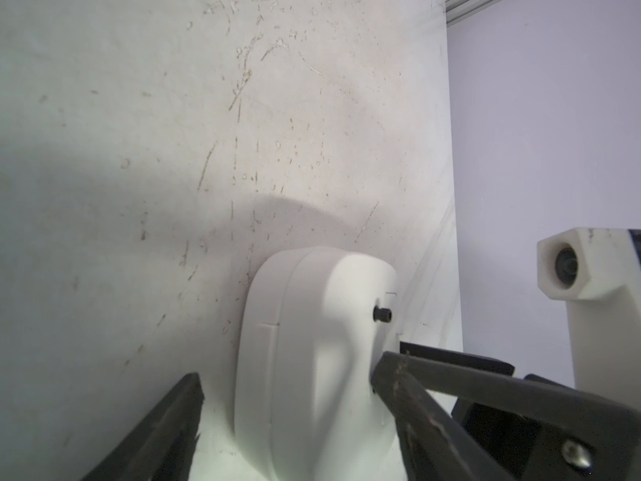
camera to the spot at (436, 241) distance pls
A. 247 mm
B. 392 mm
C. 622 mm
B
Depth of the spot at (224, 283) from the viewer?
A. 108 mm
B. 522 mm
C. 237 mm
A
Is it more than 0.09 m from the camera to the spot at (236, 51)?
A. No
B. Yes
B
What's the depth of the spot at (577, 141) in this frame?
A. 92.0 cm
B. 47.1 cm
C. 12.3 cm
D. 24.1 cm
B
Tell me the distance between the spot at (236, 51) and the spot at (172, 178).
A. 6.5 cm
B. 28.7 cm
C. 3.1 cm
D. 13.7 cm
A
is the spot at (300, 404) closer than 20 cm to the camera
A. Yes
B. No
A
